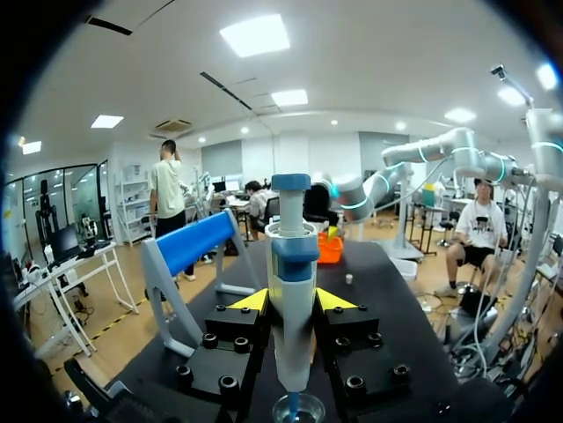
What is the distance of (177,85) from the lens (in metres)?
1.735

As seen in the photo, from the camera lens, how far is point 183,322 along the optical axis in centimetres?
24.0

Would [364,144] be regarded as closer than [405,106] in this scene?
No

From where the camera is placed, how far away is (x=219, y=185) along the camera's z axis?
5.704 meters

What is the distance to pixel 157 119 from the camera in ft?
8.488

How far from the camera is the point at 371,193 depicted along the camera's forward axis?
68.3 cm

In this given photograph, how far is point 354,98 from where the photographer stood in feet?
9.278

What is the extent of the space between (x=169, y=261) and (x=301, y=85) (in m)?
3.099

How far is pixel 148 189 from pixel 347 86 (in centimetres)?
504.5

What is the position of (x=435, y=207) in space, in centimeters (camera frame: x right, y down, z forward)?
(209.4, -18.2, 210.5)

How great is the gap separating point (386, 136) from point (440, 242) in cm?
375.3

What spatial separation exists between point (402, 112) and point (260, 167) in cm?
433.2

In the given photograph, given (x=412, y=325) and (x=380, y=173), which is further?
(x=380, y=173)

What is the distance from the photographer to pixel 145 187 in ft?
12.157

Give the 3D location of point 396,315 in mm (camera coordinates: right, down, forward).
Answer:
(281, 251, 390)

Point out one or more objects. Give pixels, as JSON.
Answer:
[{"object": "rectangular ceiling light panels", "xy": [256, 36]}]

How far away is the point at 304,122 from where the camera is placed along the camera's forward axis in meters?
4.263

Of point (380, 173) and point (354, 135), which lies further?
point (354, 135)
